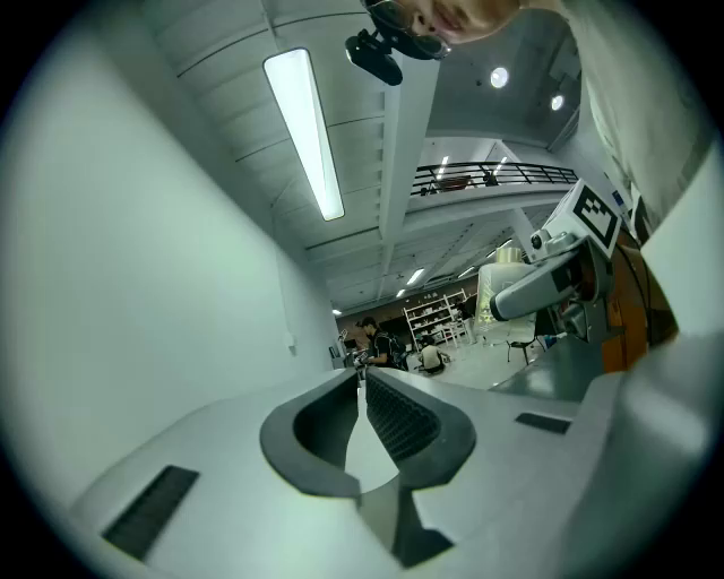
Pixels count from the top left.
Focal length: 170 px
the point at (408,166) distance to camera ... 3.7 feet
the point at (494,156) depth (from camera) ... 8.7 feet
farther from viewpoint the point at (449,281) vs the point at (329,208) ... the point at (449,281)
